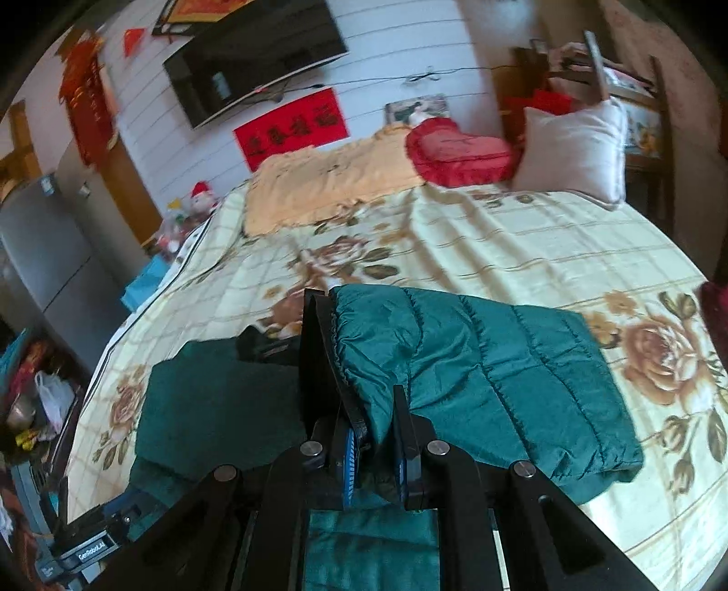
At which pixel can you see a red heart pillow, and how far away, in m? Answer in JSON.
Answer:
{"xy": [455, 150], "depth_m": 0.727}

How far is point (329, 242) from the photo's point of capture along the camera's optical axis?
1.935ft

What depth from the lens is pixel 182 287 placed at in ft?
2.46

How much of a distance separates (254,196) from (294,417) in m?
0.96

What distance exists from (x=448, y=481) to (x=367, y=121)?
1230 millimetres

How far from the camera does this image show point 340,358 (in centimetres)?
12.2

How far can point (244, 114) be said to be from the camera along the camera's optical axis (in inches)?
34.99

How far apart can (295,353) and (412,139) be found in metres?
0.94

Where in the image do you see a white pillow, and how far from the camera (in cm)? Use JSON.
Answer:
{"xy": [573, 146], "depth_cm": 45.7}

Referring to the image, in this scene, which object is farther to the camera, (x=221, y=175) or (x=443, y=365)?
(x=221, y=175)

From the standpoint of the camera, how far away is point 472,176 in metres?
0.71

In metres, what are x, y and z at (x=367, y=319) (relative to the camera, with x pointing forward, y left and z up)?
(0.149, -0.001, 0.002)

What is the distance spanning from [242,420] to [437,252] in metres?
0.36

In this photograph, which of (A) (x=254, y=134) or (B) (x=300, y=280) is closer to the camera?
(B) (x=300, y=280)

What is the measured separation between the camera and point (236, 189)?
3.298 feet

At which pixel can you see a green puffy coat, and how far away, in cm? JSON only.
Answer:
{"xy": [482, 382], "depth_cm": 14.9}

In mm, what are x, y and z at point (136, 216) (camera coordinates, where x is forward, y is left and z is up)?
(1175, 1389, 640)

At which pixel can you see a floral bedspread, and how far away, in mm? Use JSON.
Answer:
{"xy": [523, 237], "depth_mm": 401}

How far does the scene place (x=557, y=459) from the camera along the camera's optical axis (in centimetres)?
10.8

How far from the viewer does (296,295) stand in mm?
476

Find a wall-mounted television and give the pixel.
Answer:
[254,59]

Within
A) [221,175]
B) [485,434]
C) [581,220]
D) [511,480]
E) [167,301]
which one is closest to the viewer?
[511,480]
